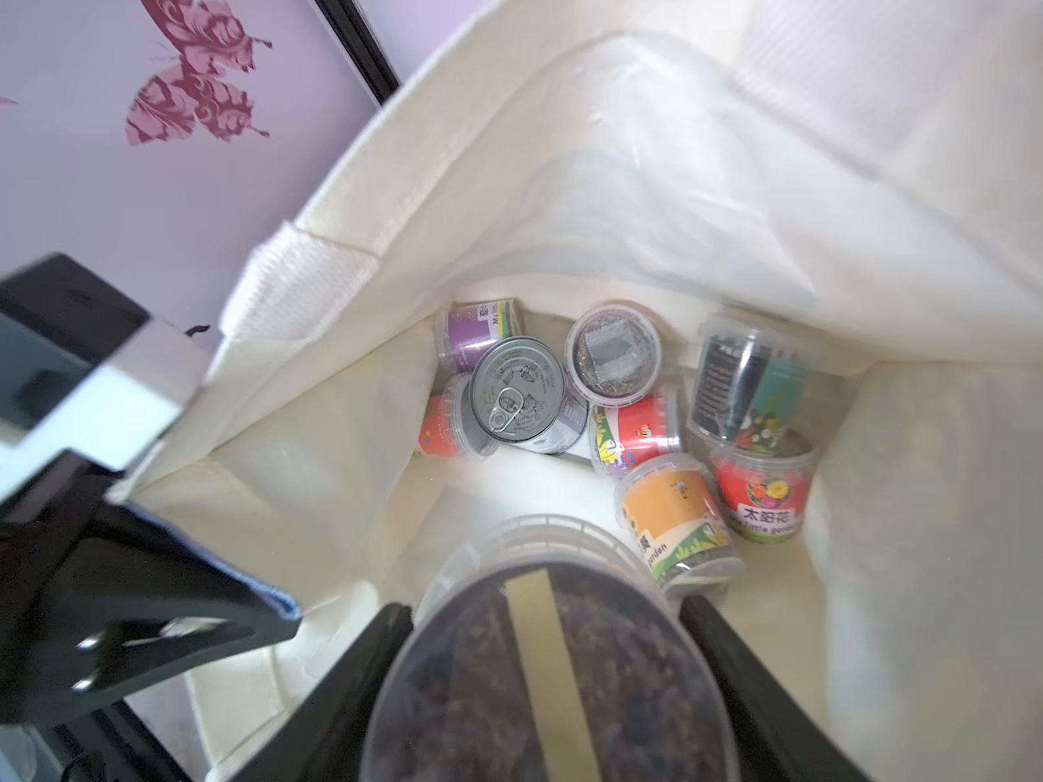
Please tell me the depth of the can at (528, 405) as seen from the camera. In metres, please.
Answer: 0.32
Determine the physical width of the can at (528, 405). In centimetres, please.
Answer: 7
